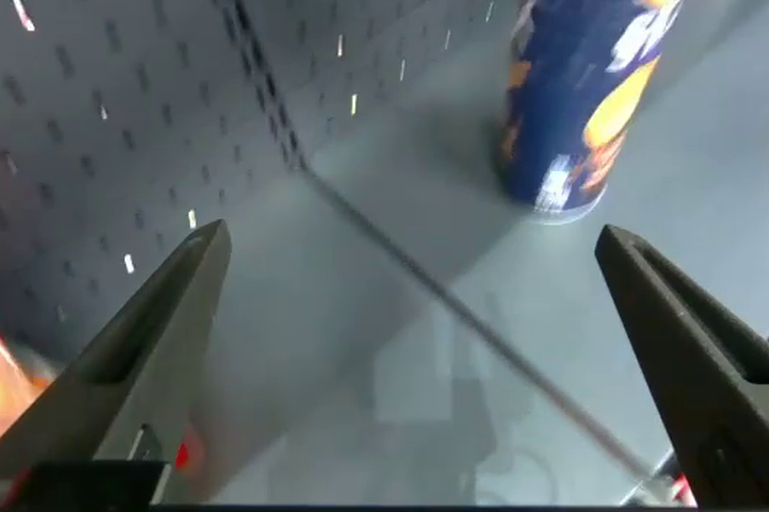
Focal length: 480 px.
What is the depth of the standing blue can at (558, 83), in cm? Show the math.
Actual size ~ 6.6 cm
Edge pixels: (511, 63), (633, 114)
Size in the image = sqrt((633 - 511)**2 + (114 - 63)**2) = 132 px
Depth = focal length * actual size / size in the image = 480 * 6.6 / 132 = 24.0 cm
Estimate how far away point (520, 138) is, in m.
0.262
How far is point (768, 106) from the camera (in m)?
0.320
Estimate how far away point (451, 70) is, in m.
0.393
